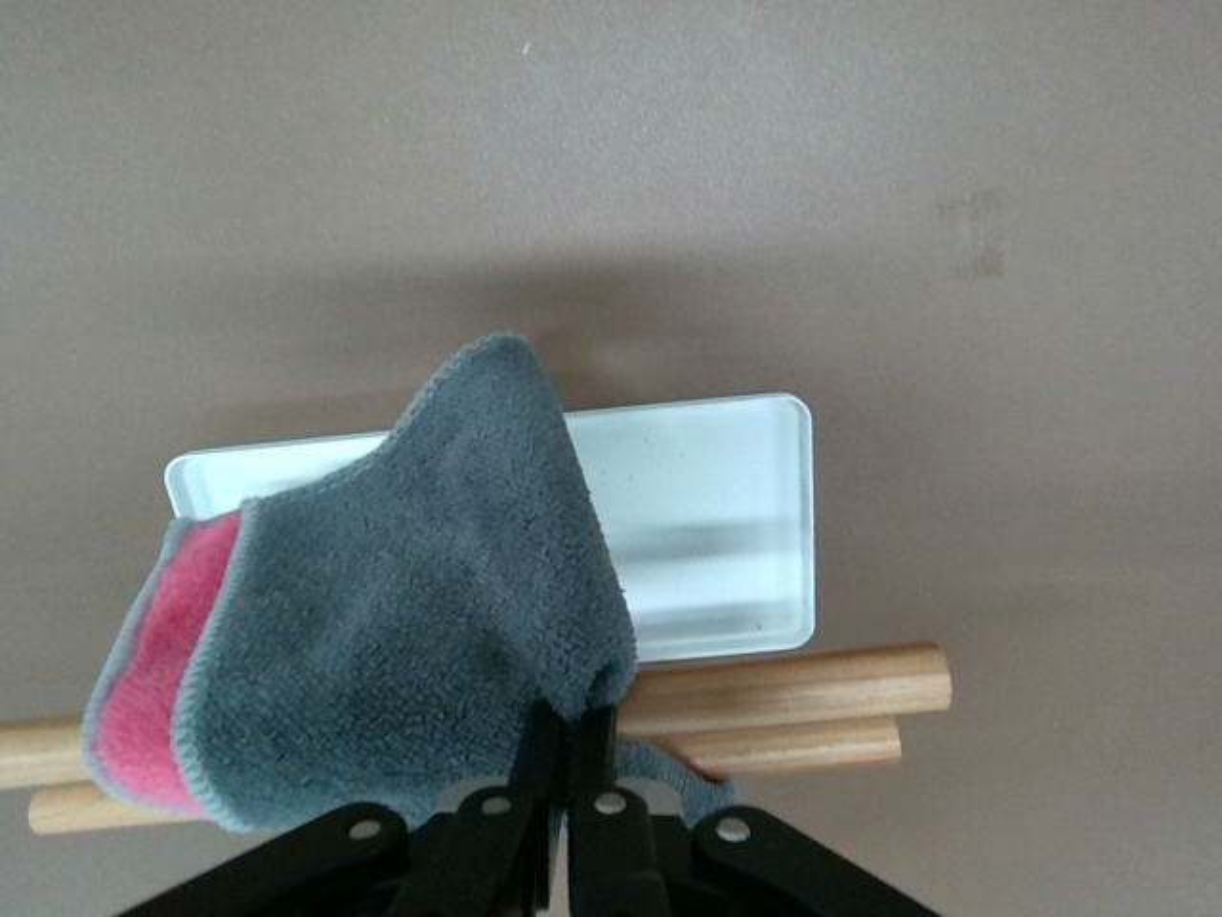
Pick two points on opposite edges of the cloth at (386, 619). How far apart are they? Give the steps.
Actual span ≈ 12.3 cm
Edges: (109, 788), (588, 498)
Span in the image = √((588 - 109)² + (788 - 498)²) = 560 px
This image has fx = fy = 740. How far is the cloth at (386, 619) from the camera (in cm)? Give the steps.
Depth = focal length × actual span / span in the image = 740 × 12.3 / 560 = 16.3 cm
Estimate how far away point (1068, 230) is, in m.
0.254
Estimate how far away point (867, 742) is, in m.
0.200
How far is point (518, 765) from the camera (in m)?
0.134
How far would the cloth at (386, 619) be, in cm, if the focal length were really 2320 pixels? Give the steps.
Depth = focal length × actual span / span in the image = 2320 × 12.3 / 560 = 51.0 cm
